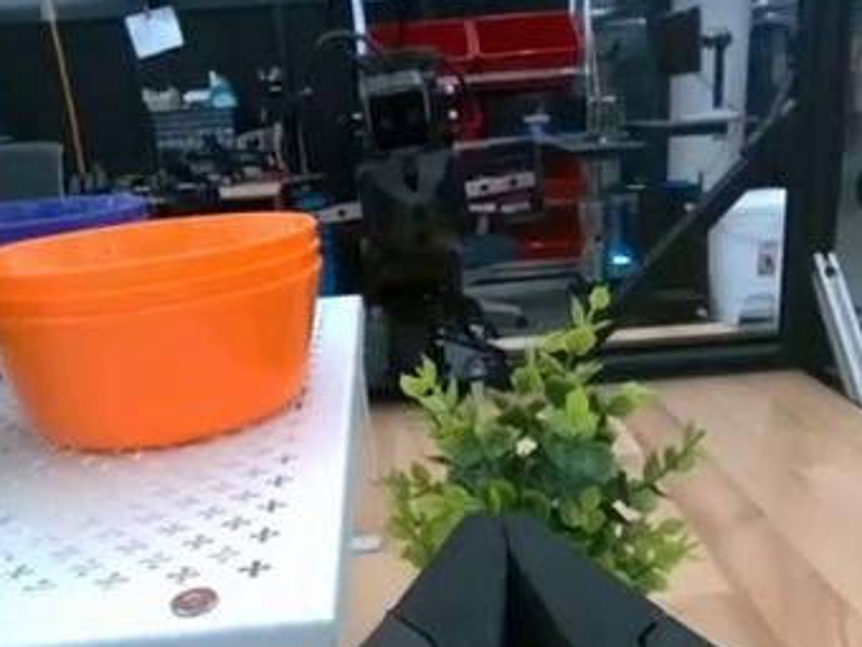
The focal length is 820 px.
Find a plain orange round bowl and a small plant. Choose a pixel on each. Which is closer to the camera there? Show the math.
Plain orange round bowl: pixel (138, 379), depth ≈ 24.9 cm
Small plant: pixel (528, 460), depth ≈ 28.9 cm
Depths: 24.9 < 28.9
Closer: plain orange round bowl
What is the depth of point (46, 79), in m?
4.122
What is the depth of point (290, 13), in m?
4.205
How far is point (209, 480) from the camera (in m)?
0.238
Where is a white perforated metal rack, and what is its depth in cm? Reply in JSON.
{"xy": [26, 572], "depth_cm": 19.6}
